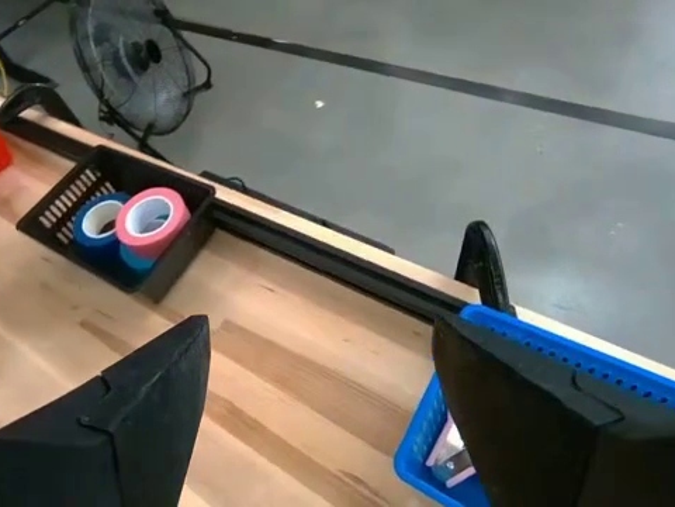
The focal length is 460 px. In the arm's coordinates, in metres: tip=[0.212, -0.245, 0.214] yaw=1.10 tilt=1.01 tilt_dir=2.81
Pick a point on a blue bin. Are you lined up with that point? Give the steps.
Blue bin: pixel (637, 380)
Spot straight below the gripper: (379, 490)
Offset right in the picture ~ 0.148 m
Offset up in the picture ~ 0.042 m
Picture right, in the arm's axes = (cos(yaw), sin(yaw)) = (cos(1.10), sin(1.10)) = (0.454, 0.891)
Picture up, in the arm's axes = (-sin(yaw), cos(yaw)) = (-0.891, 0.454)
Move = offset right * picture right + offset up * picture up = 0.148 * (0.454, 0.891) + 0.042 * (-0.891, 0.454) = (0.030, 0.151) m
New position = tip + move = (0.212, -0.245) + (0.030, 0.151) = (0.242, -0.094) m
Length of the move = sqrt(0.030**2 + 0.151**2) = 0.154 m
Lined up (within 0.02 m)? 0.154 >= 0.02, so no
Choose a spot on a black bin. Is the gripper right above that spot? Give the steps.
Black bin: pixel (110, 171)
Spot straight below the gripper: (379, 490)
Offset right in the picture ~ -0.231 m
Offset up in the picture ~ 0.289 m
Picture right, in the arm's axes = (cos(yaw), sin(yaw)) = (cos(1.10), sin(1.10)) = (0.454, 0.891)
Picture up, in the arm's axes = (-sin(yaw), cos(yaw)) = (-0.891, 0.454)
Move = offset right * picture right + offset up * picture up = -0.231 * (0.454, 0.891) + 0.289 * (-0.891, 0.454) = (-0.362, -0.075) m
New position = tip + move = (0.212, -0.245) + (-0.362, -0.075) = (-0.150, -0.320) m
Length of the move = sqrt((-0.362)**2 + (-0.075)**2) = 0.370 m
Lined up (within 0.02 m)? 0.370 >= 0.02, so no
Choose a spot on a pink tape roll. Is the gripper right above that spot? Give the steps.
Pink tape roll: pixel (153, 217)
Spot straight below the gripper: (379, 490)
Offset right in the picture ~ -0.167 m
Offset up in the picture ~ 0.211 m
Picture right, in the arm's axes = (cos(yaw), sin(yaw)) = (cos(1.10), sin(1.10)) = (0.454, 0.891)
Picture up, in the arm's axes = (-sin(yaw), cos(yaw)) = (-0.891, 0.454)
Move = offset right * picture right + offset up * picture up = -0.167 * (0.454, 0.891) + 0.211 * (-0.891, 0.454) = (-0.264, -0.053) m
New position = tip + move = (0.212, -0.245) + (-0.264, -0.053) = (-0.052, -0.298) m
Length of the move = sqrt((-0.264)**2 + (-0.053)**2) = 0.269 m
Lined up (within 0.02 m)? 0.269 >= 0.02, so no
